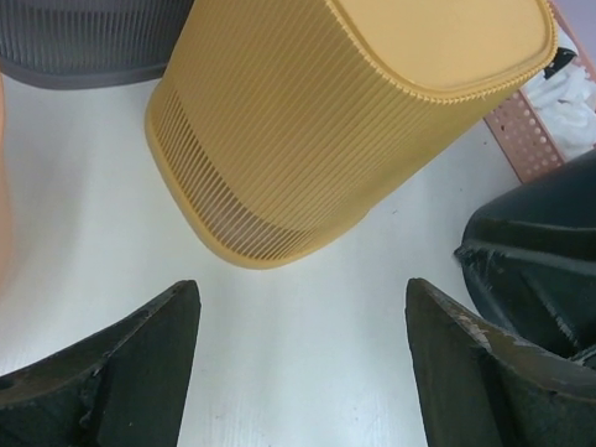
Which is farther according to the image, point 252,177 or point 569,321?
point 252,177

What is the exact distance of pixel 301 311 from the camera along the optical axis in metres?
0.517

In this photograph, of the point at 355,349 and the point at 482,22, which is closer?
the point at 482,22

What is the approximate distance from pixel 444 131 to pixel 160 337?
10.34 inches

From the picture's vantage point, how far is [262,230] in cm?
45.4

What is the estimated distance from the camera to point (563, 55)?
70.7cm

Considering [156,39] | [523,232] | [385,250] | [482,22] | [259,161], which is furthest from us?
[385,250]

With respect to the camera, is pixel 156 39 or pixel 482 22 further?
pixel 156 39

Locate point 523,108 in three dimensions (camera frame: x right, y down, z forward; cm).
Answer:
(31.9, -16.2, 67.2)

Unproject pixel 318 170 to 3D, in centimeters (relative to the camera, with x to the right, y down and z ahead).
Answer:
(1.5, -3.9, 35.7)

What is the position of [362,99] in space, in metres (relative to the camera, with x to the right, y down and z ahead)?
(0.039, -0.074, 0.288)

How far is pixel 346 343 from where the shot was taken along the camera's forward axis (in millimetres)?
526

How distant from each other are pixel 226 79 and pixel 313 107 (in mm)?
87

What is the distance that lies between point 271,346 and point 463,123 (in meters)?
0.291

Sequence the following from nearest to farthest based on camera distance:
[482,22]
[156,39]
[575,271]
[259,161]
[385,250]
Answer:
1. [575,271]
2. [482,22]
3. [259,161]
4. [156,39]
5. [385,250]

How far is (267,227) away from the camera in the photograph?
17.63 inches

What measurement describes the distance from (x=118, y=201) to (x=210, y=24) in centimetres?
20.5

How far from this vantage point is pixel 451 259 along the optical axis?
0.624m

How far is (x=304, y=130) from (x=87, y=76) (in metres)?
0.282

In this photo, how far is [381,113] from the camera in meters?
0.292

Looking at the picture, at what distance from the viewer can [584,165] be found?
50.4cm

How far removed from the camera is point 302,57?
0.299m

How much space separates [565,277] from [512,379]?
199 mm
